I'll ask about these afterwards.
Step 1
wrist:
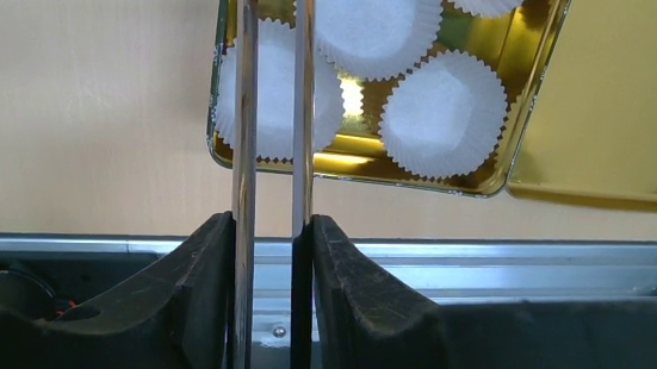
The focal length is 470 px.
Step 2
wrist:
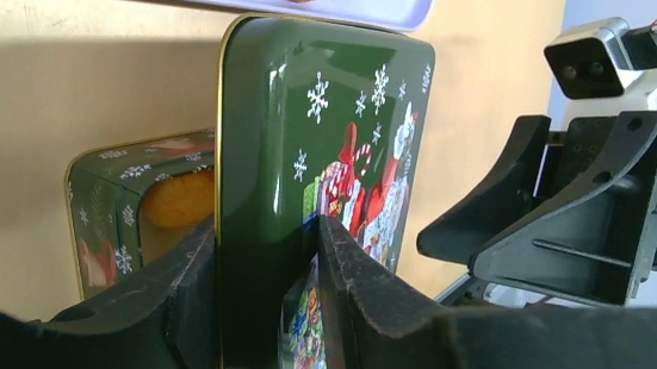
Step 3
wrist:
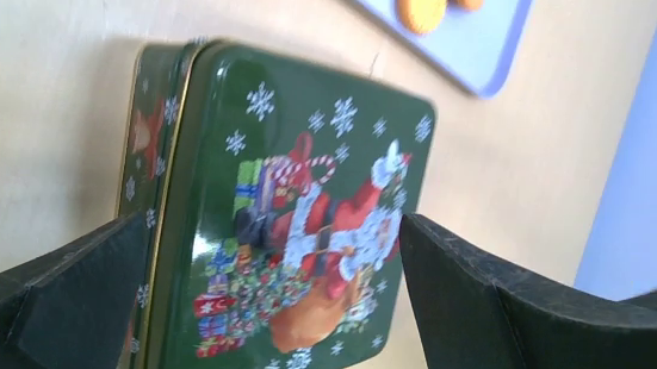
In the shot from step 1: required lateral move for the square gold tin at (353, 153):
Right.
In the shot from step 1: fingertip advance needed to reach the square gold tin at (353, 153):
102 millimetres.
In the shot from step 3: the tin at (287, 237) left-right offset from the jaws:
Right by 5 millimetres.
